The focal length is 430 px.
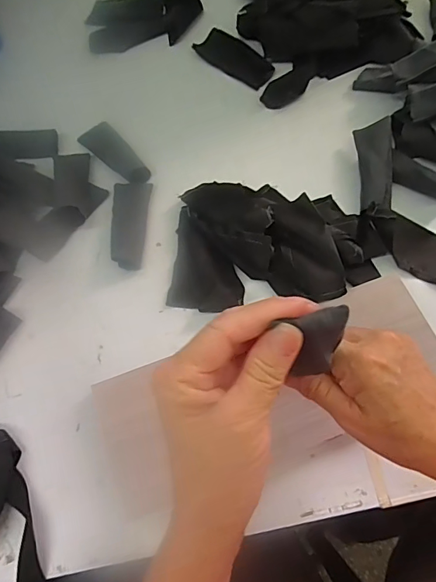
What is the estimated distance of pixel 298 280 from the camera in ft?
1.369

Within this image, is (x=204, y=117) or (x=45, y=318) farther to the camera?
(x=204, y=117)

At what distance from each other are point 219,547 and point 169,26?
642 mm

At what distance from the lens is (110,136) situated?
0.523m

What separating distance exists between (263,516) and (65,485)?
0.175 metres

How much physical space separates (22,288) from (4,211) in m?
0.082

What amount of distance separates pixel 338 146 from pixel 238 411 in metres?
0.412

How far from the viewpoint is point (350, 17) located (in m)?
0.503

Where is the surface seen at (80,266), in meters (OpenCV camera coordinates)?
(-0.149, -0.026, 0.466)

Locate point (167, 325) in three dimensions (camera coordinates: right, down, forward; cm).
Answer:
(-5.1, 3.4, 43.1)

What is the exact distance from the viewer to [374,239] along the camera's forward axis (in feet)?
1.462

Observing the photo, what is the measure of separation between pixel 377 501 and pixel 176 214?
33.9 centimetres

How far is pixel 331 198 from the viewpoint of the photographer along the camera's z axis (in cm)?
47.6

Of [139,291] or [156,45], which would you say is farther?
[156,45]

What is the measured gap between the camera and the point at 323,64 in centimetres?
54.1

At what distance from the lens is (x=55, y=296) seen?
0.451 meters

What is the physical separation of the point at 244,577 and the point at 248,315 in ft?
1.238

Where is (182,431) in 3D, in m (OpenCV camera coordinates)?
(-0.016, 0.065, 0.197)

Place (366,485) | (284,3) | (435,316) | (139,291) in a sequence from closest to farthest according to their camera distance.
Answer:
(366,485)
(435,316)
(139,291)
(284,3)

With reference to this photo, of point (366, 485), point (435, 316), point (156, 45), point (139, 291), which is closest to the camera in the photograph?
point (366, 485)

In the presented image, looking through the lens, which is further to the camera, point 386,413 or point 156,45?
point 156,45

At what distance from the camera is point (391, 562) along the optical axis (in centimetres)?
48.8

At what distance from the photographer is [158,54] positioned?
0.600 meters
